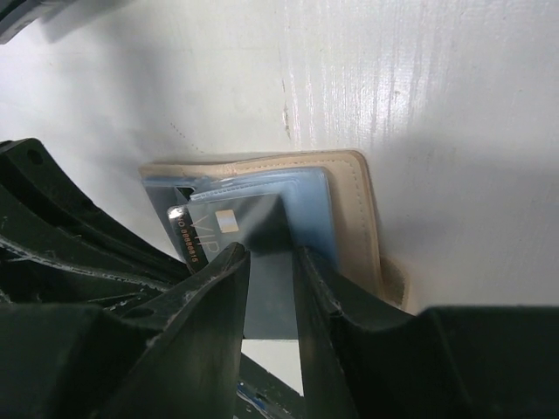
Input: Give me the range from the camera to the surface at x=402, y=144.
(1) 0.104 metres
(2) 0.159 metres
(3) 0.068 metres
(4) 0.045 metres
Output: (1) 0.104 metres
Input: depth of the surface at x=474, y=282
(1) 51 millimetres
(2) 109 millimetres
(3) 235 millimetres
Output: (2) 109 millimetres
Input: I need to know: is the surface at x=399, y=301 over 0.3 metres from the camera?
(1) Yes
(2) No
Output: (2) No
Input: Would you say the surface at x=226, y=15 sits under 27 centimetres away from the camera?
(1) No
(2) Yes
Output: (2) Yes
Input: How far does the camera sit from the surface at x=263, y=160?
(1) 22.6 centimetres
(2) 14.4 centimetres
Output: (2) 14.4 centimetres
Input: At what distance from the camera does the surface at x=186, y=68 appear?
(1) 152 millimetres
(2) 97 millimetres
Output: (1) 152 millimetres
